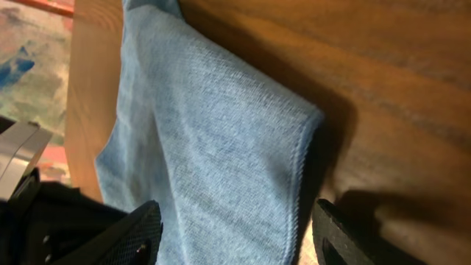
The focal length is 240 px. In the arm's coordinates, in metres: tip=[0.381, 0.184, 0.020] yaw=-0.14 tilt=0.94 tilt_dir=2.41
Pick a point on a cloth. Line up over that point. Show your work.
Cloth: at (203, 154)
Going straight down, the gripper lands at: (273, 207)
Gap right in the image ≈ -0.047 m
Gap up in the image ≈ 0.023 m
Image right, in the arm's axes = (cos(yaw), sin(yaw)) = (cos(-0.14), sin(-0.14)) = (0.990, -0.140)
Image up, in the arm's axes = (-sin(yaw), cos(yaw)) = (0.140, 0.990)
Move = gap right × image right + gap up × image up = -0.047 × (0.990, -0.140) + 0.023 × (0.140, 0.990) = (-0.043, 0.029) m
Goal = tip + move = (0.381, 0.184) + (-0.043, 0.029) = (0.338, 0.213) m
Distance to move = √((-0.043)² + 0.029²) = 0.052 m
Lined up before the move (within 0.02 m)? 0.052 ≥ 0.02, so no
